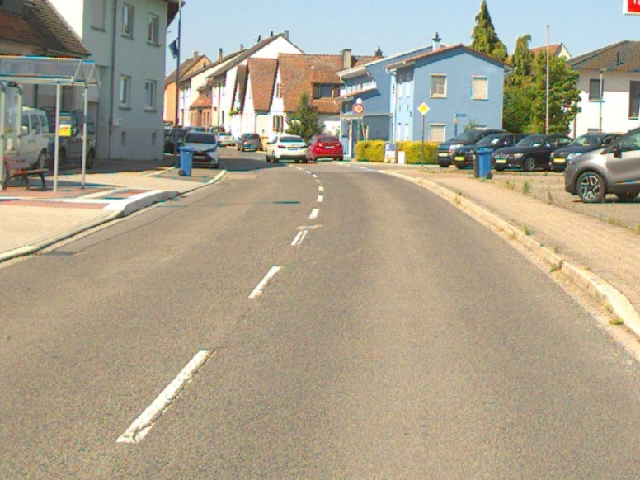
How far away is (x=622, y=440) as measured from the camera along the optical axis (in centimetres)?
663

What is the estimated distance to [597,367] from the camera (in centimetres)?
879

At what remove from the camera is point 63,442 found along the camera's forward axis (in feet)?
22.2

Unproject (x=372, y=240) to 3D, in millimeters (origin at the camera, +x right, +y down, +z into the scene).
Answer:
(745, 10, 19039)

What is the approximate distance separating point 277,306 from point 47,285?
289 centimetres

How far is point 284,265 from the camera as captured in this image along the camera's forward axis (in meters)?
15.4

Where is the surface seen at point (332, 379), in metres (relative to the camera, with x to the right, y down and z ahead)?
(0.08, 0.83, 8.41)

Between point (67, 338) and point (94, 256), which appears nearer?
point (67, 338)

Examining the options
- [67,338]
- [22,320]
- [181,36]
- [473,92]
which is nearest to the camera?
[67,338]

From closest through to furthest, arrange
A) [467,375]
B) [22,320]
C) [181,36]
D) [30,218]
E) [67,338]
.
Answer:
[467,375] < [67,338] < [22,320] < [30,218] < [181,36]

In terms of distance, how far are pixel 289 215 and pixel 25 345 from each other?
1546 centimetres

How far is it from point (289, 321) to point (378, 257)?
556 cm

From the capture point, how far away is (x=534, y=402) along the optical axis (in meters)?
7.70

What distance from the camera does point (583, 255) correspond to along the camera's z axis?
50.6 ft

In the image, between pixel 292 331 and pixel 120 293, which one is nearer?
pixel 292 331

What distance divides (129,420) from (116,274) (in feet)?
24.5

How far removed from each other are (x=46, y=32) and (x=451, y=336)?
39398mm

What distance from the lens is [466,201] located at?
29.3 m

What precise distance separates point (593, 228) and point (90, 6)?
35725 mm

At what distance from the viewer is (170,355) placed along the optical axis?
9.32 m

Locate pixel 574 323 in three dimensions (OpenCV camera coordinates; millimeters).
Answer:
(2088, 662, 10868)

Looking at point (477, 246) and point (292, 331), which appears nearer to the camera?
point (292, 331)

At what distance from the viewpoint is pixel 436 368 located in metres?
8.77
